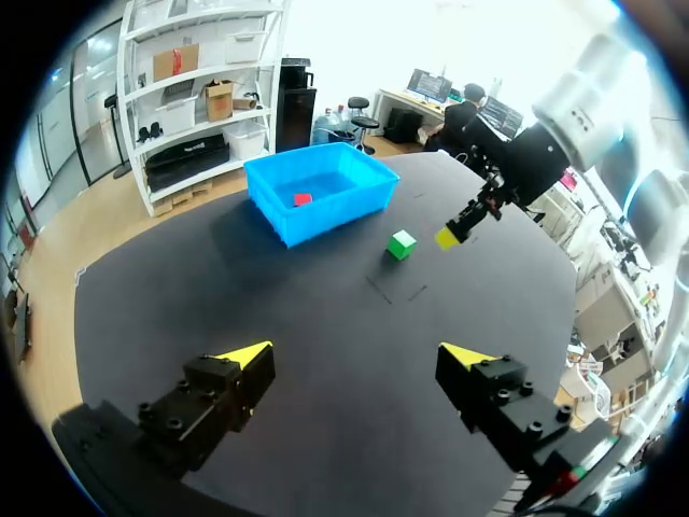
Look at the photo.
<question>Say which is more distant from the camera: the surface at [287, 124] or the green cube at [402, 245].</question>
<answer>Of the surface at [287, 124] and the green cube at [402, 245], the camera is farther from the surface at [287, 124].</answer>
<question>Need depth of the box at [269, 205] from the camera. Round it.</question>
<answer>Seen from the camera, the box at [269, 205] lies at a depth of 30 centimetres.</answer>
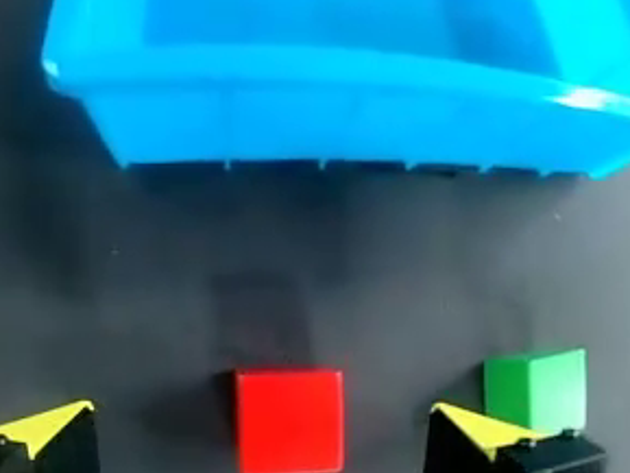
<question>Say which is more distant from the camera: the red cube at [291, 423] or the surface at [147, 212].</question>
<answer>Of the red cube at [291, 423] and the surface at [147, 212], the camera is farther from the surface at [147, 212].</answer>
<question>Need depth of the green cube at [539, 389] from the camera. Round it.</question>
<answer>Seen from the camera, the green cube at [539, 389] lies at a depth of 14 centimetres.</answer>
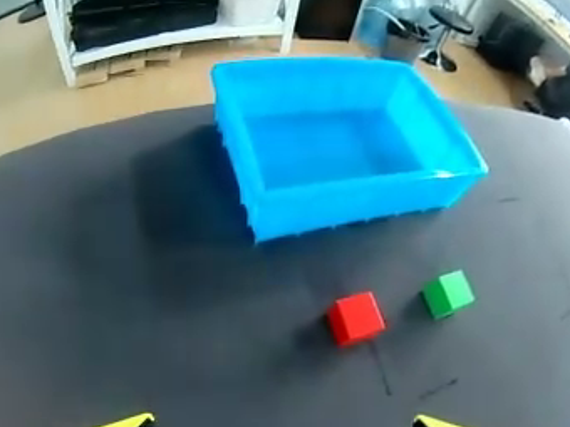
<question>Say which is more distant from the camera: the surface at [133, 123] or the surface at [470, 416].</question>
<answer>Of the surface at [133, 123] and the surface at [470, 416], the camera is farther from the surface at [133, 123].</answer>
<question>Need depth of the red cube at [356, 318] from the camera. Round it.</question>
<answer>Seen from the camera, the red cube at [356, 318] lies at a depth of 24 centimetres.</answer>
